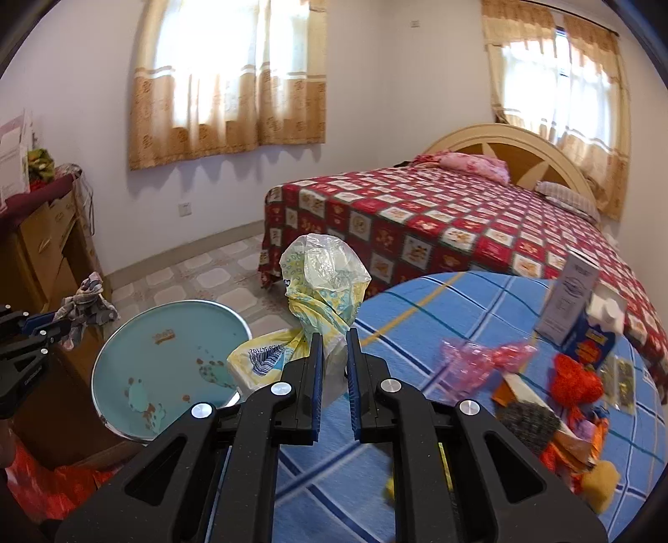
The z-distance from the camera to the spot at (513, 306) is 32 cm.
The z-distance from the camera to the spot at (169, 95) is 98 cm.
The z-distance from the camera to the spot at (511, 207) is 96 cm.
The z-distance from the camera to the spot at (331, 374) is 12 cm.
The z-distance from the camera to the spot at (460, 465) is 5 cm.
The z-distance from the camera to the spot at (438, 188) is 109 cm.
